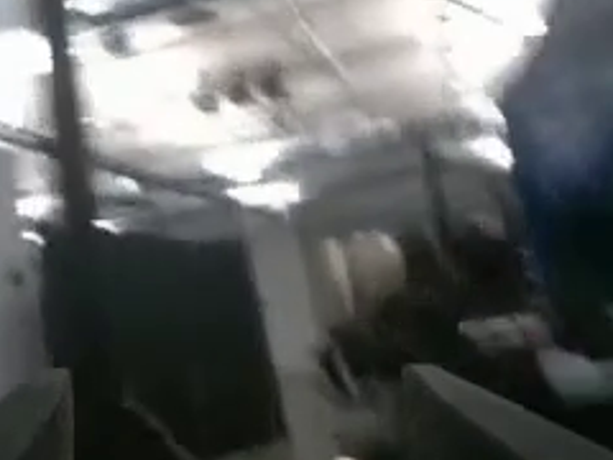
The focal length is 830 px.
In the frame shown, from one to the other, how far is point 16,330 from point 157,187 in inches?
53.60

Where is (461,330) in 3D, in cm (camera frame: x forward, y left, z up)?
(61.2, -10.6, -7.2)

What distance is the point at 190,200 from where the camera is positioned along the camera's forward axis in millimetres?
5455

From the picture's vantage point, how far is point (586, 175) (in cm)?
127.4

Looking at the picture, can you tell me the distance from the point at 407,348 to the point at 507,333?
70 mm

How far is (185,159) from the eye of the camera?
540.5cm

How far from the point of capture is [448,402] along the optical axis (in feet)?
0.314

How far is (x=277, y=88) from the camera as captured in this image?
214.65 inches

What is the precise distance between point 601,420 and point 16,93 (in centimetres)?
456.5

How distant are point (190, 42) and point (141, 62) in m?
0.339

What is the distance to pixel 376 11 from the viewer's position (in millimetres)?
5456

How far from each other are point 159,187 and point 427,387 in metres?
5.392

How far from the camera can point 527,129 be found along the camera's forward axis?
1.445 m

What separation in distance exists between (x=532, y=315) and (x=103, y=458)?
418mm

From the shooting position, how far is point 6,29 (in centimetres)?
448.5

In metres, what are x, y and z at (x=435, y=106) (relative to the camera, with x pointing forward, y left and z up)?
(5.603, -0.799, 0.795)

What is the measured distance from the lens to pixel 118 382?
2.590ft

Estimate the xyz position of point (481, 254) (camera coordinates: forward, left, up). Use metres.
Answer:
(0.673, -0.131, -0.019)
